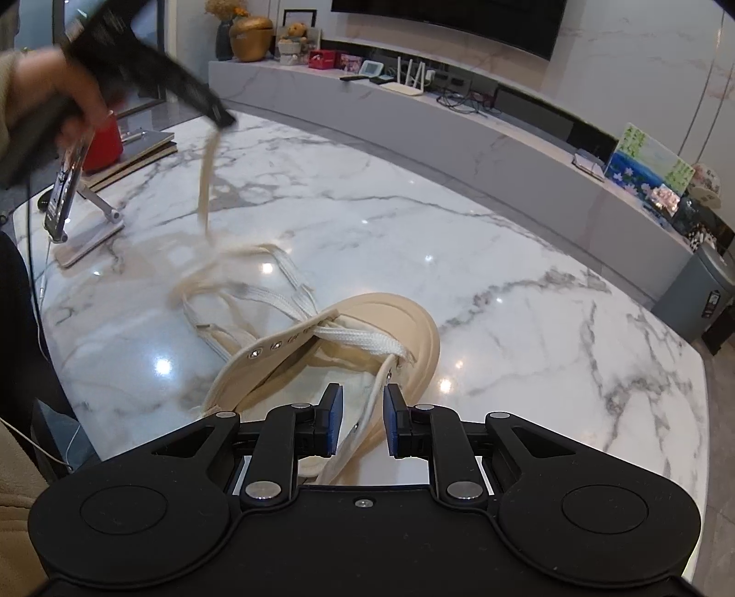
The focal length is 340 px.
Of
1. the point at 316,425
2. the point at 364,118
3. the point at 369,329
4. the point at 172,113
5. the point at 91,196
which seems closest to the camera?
the point at 316,425

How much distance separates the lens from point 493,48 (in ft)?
3.980

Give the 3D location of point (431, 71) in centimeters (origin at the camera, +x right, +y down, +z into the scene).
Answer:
(35.0, -121.5, 144.5)

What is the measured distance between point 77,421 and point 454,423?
303mm

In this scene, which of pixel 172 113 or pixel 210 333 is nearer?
pixel 210 333

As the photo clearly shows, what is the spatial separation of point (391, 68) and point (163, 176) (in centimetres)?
164.2

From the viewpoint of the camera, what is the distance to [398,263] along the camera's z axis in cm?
39.2

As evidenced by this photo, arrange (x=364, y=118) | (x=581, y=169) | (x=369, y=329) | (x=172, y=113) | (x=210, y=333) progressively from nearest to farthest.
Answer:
(x=369, y=329) → (x=210, y=333) → (x=581, y=169) → (x=364, y=118) → (x=172, y=113)

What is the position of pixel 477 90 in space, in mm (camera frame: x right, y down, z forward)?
(573, -1090, 1413)

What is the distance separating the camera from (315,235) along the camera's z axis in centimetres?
40.8

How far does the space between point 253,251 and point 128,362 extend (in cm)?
18.5

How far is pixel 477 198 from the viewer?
144.3 cm

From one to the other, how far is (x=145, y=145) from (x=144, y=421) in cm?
54.6

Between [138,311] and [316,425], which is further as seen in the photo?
[138,311]

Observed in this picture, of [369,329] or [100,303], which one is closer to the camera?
[369,329]

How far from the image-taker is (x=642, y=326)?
0.392 m

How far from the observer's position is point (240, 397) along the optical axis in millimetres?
204

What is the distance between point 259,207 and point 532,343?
0.377 metres

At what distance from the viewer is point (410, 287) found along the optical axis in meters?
0.370

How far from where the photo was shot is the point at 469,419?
273 mm

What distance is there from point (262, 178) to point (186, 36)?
9.108ft

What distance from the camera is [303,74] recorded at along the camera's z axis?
166.7 cm

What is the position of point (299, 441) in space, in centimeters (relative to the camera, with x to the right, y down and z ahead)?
(-1.8, 3.7, 9.0)
